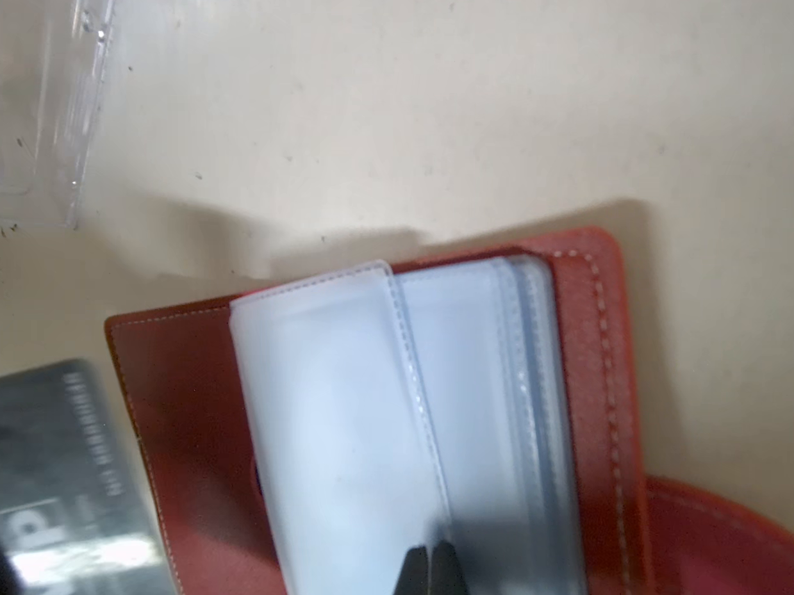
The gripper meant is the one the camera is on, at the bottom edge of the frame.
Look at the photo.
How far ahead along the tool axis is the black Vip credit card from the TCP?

1.6 cm.

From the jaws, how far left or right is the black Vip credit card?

It comes to 10.2 cm left.

